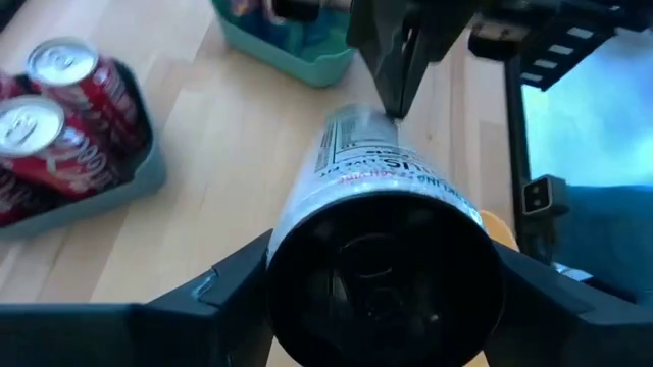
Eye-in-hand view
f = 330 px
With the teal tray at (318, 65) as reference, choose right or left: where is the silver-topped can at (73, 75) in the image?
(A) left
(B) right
(A)
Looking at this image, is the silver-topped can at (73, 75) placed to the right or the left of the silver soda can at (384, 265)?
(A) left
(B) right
(A)
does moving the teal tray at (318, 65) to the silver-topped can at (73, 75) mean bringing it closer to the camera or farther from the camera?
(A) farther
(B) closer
(B)
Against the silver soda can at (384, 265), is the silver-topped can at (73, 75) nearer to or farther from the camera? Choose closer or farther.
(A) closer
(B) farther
(B)
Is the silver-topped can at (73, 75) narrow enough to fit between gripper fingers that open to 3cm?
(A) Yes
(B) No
(B)
